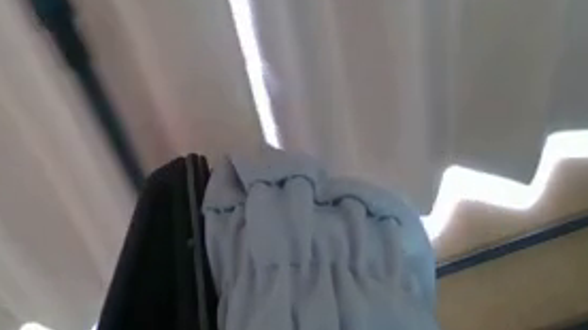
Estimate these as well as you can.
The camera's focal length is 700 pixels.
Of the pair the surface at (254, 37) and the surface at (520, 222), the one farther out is the surface at (520, 222).
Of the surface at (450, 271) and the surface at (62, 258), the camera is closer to the surface at (62, 258).
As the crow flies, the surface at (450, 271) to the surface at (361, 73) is 0.42m.
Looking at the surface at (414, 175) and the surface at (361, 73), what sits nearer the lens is the surface at (361, 73).
